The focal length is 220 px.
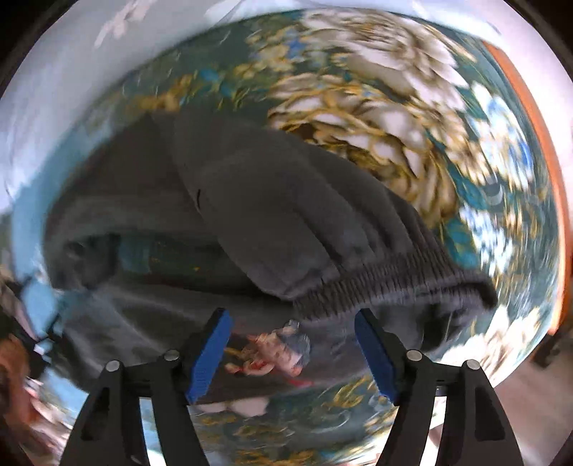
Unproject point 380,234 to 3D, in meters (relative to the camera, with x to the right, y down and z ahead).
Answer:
(0.071, -0.013, 0.165)

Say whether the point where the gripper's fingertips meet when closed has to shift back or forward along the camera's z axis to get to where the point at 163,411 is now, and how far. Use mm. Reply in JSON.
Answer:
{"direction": "back", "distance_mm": 86}

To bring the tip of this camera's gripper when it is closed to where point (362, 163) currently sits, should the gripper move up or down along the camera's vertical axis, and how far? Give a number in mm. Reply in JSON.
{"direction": "up", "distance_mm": 126}

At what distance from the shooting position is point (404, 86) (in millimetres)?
205

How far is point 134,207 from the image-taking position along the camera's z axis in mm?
195

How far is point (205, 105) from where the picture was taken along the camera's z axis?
0.657 ft

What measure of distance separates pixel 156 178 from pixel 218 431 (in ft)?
1.12

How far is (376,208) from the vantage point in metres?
0.17

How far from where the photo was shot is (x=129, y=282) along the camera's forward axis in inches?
7.88

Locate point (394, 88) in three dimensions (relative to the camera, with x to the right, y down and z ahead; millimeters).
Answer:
(132, -208, 205)

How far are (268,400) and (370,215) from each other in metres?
0.24

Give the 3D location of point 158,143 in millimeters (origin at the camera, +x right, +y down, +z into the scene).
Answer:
(-153, -123, 201)

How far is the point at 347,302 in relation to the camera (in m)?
0.16

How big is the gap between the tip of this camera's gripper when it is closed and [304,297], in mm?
37

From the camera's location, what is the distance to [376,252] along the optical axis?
16.3cm

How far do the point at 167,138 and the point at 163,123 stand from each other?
0.082 ft

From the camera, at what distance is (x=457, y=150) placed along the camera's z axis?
0.696 feet

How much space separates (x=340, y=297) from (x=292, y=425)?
21.7 cm

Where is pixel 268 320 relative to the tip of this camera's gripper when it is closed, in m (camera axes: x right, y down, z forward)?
(-0.022, 0.028, 0.069)

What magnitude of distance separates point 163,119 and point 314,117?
0.584 ft

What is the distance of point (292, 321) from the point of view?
0.20 m

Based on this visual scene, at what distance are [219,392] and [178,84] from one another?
38.7cm
